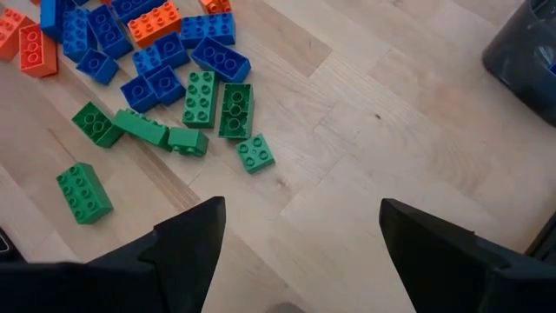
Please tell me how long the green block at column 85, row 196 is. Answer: 6.7 cm
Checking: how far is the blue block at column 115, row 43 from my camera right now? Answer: 34.3 cm
